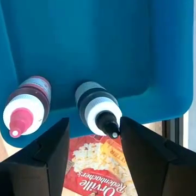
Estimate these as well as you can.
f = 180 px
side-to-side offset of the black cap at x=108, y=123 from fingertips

0.8 centimeters right.

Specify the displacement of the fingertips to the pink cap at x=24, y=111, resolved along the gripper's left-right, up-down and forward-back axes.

5.1 centimeters left, 0.2 centimeters up and 1.9 centimeters forward.

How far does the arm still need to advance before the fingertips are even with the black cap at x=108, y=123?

1.7 centimeters.

